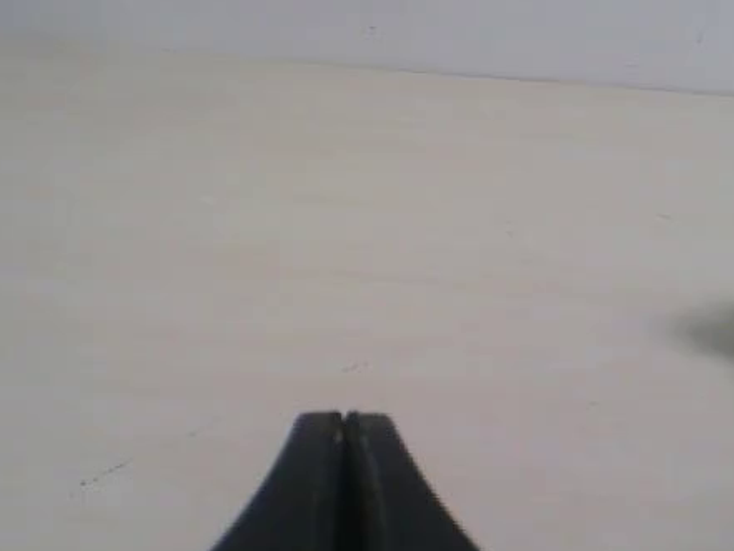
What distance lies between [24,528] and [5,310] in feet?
0.423

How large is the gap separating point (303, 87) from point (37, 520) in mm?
400

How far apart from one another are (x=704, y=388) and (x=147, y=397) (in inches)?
9.90

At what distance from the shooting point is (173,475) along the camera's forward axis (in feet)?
1.060

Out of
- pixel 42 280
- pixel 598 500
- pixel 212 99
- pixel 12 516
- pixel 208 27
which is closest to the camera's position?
pixel 12 516

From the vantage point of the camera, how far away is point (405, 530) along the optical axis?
3.33 inches

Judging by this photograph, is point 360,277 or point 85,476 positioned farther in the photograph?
point 360,277

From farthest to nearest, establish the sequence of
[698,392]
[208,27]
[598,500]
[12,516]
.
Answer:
[208,27], [698,392], [598,500], [12,516]

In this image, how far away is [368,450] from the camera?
4.04 inches

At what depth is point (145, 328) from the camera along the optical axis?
0.389m

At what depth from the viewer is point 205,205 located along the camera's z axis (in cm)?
47.7

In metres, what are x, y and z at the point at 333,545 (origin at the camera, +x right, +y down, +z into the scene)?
(-0.004, 0.028, 0.087)

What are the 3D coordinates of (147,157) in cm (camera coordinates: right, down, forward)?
(-14.0, -7.5, 51.8)

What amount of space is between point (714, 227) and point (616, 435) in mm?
200

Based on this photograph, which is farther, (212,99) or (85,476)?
(212,99)

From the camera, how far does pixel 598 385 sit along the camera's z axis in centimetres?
38.0

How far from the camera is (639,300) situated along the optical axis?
434mm

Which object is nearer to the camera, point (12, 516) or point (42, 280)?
point (12, 516)

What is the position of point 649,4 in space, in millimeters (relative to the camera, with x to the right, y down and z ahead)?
(213, -205, 624)

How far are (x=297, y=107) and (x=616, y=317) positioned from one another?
0.283 m

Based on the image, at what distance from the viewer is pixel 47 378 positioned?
0.359 metres

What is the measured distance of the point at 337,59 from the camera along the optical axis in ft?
2.159

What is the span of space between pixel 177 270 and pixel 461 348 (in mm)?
153
